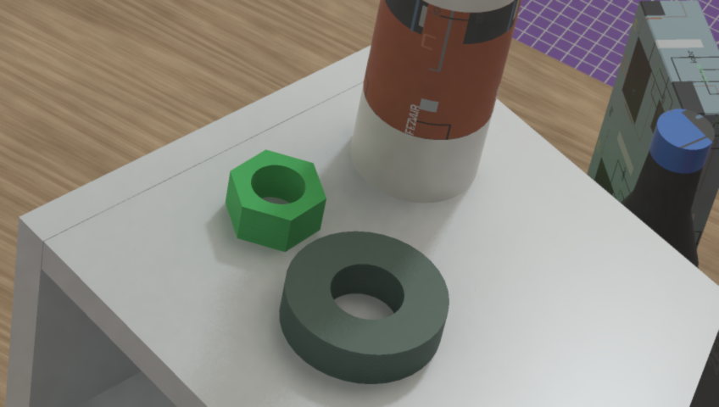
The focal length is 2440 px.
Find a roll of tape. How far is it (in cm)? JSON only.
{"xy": [352, 336], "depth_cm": 101.9}
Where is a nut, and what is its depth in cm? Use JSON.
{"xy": [278, 184], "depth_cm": 109.1}
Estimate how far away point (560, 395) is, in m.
1.039
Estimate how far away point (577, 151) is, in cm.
156.6
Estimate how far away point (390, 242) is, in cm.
106.1
